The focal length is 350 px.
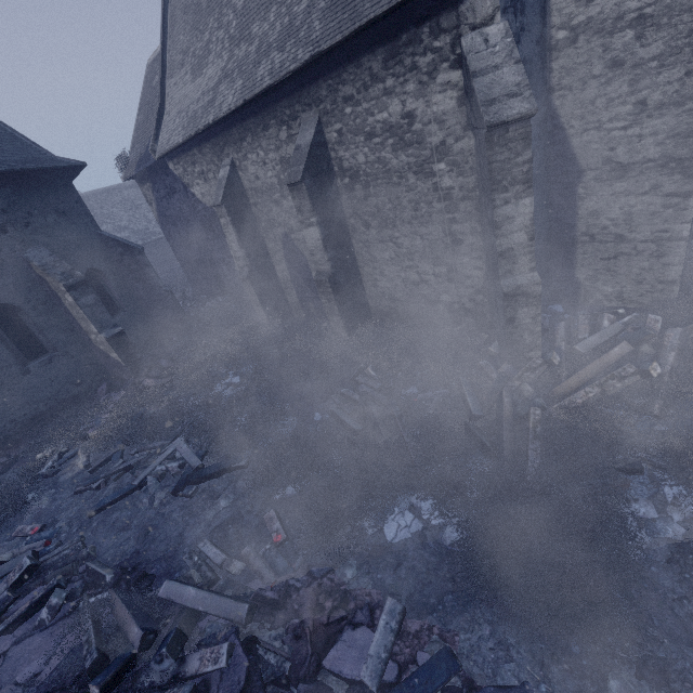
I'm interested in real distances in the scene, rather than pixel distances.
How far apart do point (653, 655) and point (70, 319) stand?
48.7ft

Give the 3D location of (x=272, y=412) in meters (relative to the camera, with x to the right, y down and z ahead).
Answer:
(-1.75, 1.54, 8.16)

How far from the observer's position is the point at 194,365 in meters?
11.8

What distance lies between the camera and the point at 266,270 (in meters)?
12.9

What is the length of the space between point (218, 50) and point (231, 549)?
13.5 meters

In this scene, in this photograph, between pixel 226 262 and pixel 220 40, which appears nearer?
pixel 220 40

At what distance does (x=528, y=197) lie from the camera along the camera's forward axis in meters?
5.49

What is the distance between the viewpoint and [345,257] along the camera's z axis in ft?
32.1

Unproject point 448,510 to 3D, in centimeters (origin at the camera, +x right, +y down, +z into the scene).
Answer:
(153, 246, 519)

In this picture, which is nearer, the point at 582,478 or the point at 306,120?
the point at 582,478

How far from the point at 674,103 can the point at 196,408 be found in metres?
12.2

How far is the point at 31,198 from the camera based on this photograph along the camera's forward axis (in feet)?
35.6

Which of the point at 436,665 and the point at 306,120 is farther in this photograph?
the point at 306,120

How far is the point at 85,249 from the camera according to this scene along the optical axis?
486 inches

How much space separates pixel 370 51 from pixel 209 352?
10162 millimetres

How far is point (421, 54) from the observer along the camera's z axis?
6.27 meters

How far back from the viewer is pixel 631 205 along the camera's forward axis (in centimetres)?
735

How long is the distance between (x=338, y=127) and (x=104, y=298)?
10471 millimetres

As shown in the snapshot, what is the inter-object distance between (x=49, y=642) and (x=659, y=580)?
26.4 ft

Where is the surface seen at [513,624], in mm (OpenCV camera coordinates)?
(1896, 3148, 3928)

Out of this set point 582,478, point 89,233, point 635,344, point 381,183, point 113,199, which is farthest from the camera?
point 113,199

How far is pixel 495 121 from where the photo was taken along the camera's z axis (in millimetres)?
4918

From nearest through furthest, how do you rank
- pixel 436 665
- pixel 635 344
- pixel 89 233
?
pixel 436 665 < pixel 635 344 < pixel 89 233
